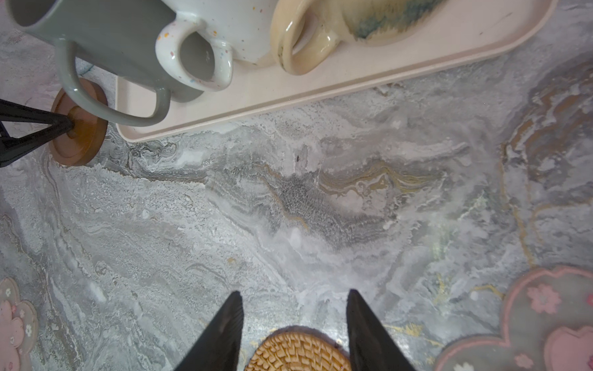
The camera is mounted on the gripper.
estimated depth of the spot at (354,73) = 17 cm
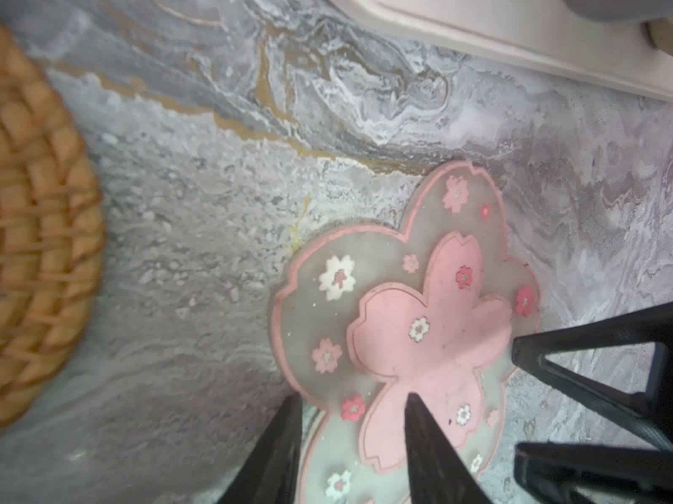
estimated depth of the spot at (656,410) = 12 cm
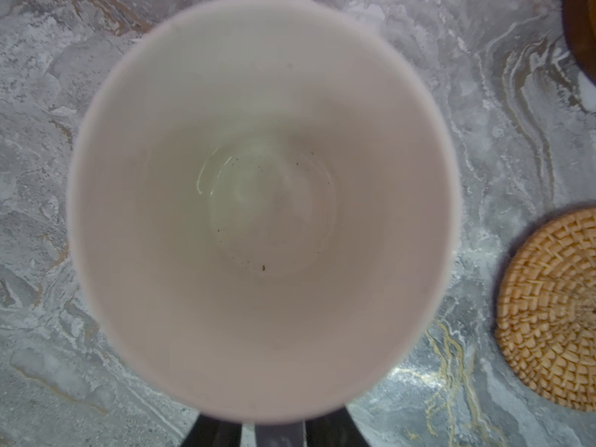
estimated depth of the spot at (15,129) = 13 cm
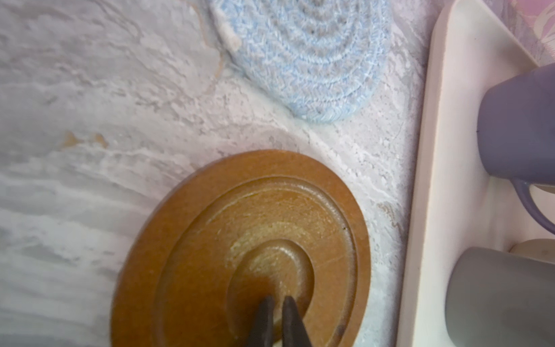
estimated depth of the spot at (311,199) = 10 cm
